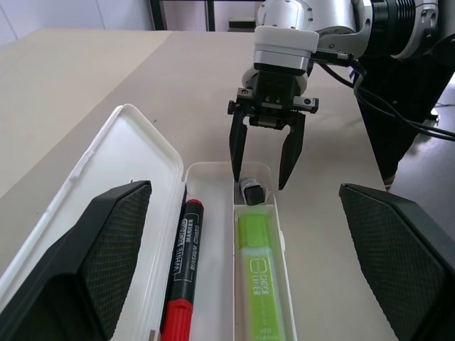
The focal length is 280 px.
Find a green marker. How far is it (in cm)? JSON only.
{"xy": [263, 316], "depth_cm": 19.4}
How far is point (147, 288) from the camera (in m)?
0.202
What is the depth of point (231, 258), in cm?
23.5
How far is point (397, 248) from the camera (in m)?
0.068
